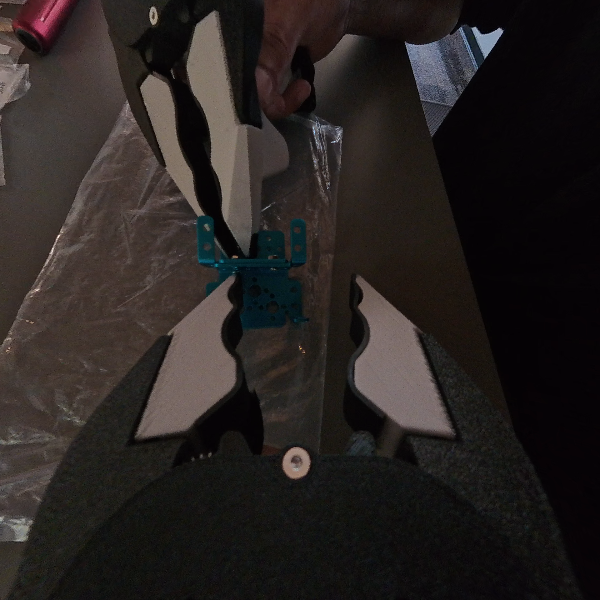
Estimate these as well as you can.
camera depth of the spot at [172, 276]: 16.0 cm
the spot at [244, 277] depth value: 15.1 cm
the spot at [397, 1] or the spot at [32, 63] farther away: The spot at [397, 1]
distance the spot at [32, 63] to the spot at [157, 341]: 27.0 cm
Distance (the spot at [467, 354], the spot at [250, 537]): 18.4 cm
